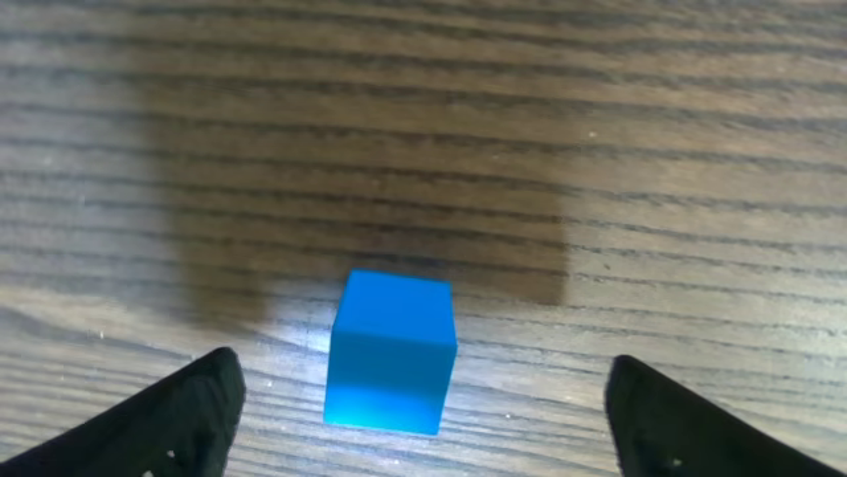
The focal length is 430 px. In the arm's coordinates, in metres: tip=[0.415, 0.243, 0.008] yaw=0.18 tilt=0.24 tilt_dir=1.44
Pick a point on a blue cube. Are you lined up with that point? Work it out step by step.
Blue cube: at (391, 350)
Where the gripper would land: (425, 371)
Gap right in the image ≈ -0.007 m
Gap up in the image ≈ 0.008 m
Image right, in the arm's axes = (cos(yaw), sin(yaw)) = (cos(0.18), sin(0.18)) = (0.984, 0.179)
Image up, in the arm's axes = (-sin(yaw), cos(yaw)) = (-0.179, 0.984)
Move = gap right × image right + gap up × image up = -0.007 × (0.984, 0.179) + 0.008 × (-0.179, 0.984) = (-0.008, 0.007) m
Goal = tip + move = (0.415, 0.243) + (-0.008, 0.007) = (0.407, 0.250) m
Length of the move = √((-0.008)² + 0.007²) = 0.011 m
Lined up (within 0.02 m)? 0.011 < 0.02, so yes
